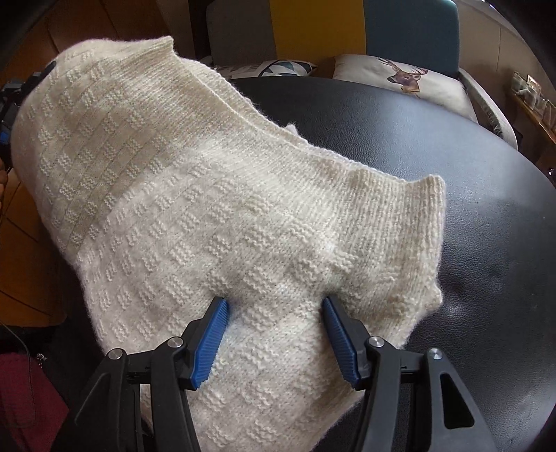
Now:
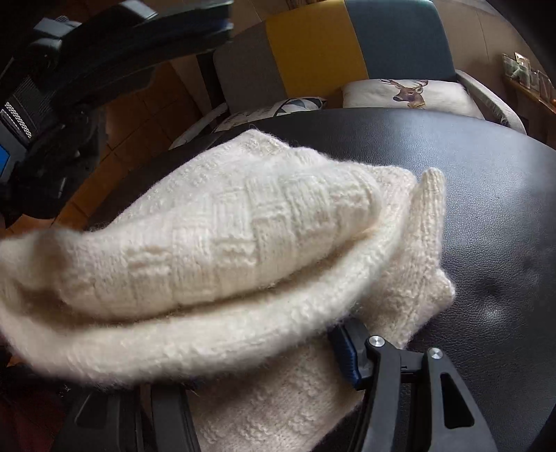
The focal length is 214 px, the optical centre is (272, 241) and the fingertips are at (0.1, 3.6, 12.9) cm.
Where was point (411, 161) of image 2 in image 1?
[395, 147]
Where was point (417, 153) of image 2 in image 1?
[402, 139]
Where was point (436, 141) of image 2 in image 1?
[424, 132]
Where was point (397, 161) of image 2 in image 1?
[381, 143]
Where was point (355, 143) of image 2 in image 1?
[340, 116]
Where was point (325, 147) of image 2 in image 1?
[307, 115]
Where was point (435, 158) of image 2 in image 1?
[419, 149]
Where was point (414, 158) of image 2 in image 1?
[399, 144]
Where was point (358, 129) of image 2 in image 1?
[346, 103]
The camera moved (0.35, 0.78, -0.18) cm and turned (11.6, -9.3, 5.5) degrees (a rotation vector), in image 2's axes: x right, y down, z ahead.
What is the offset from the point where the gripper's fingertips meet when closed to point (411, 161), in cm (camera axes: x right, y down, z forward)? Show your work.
Same point in image 1: (395, 147)
Lens distortion: too large to triangulate
Depth by eye: about 18.2 cm
Right of the camera: about 14.8 cm
Down from the camera: about -8.5 cm
Offset = (right, down, depth) - fingertips = (14.8, -8.5, 18.2) - (0.1, 3.6, 12.9) = (14.7, -12.1, 5.3) cm
If I closed now, would that point be between the fingertips? no
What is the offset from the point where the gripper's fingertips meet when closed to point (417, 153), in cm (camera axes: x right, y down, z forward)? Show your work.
Same point in image 1: (402, 139)
Lens distortion: too large to triangulate
Depth by eye: about 18.6 cm
Right of the camera: about 16.3 cm
Down from the camera: about -9.9 cm
Offset = (right, down, depth) - fingertips = (16.3, -9.9, 18.6) - (0.1, 3.6, 12.9) = (16.2, -13.5, 5.7) cm
If I closed now, would that point be between the fingertips? no
